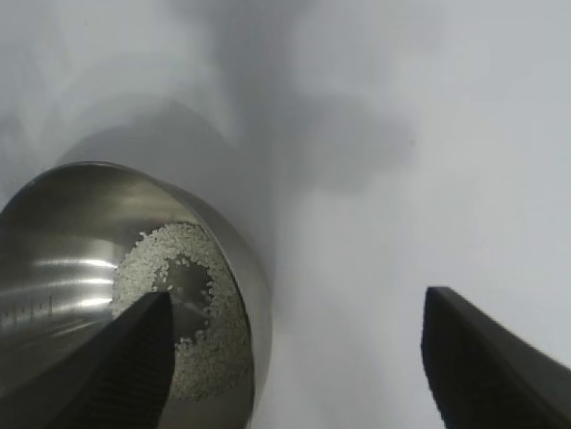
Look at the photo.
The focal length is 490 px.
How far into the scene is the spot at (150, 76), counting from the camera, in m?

That's 0.333 m.

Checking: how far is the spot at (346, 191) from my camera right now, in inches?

The depth is 11.5 in.

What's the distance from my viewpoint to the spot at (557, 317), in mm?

Estimated at 258 mm.

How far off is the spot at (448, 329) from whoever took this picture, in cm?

10.5 cm.

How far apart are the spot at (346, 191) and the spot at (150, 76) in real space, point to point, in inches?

Straight line: 6.1 in.

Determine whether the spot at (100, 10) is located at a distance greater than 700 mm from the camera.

No

